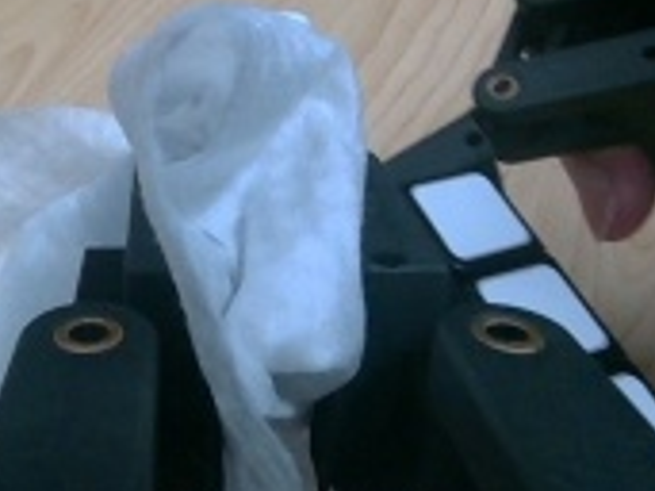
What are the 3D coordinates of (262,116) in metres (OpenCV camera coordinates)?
(-0.007, -0.013, 0.082)

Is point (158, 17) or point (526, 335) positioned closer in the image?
point (526, 335)

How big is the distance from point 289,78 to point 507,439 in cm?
3.8

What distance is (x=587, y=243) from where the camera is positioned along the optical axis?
28.2 centimetres

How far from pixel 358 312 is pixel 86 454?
30 millimetres

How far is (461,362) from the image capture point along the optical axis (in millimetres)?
73

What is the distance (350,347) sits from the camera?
3.04 inches

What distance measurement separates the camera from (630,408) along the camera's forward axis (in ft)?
0.226

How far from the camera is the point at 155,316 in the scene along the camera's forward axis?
8.1 centimetres

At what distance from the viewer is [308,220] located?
0.080 metres

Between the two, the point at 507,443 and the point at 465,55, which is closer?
the point at 507,443

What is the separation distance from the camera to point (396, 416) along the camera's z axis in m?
0.085

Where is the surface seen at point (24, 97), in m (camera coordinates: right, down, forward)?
(-0.109, -0.053, 0.285)

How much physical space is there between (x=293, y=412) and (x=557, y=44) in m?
0.105

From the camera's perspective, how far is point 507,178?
29.5 cm

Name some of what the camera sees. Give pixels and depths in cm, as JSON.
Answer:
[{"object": "white wipe", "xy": [250, 193], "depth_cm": 8.0}]

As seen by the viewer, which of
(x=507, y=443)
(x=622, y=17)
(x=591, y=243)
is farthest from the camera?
(x=591, y=243)

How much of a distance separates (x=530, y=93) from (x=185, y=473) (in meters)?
0.092
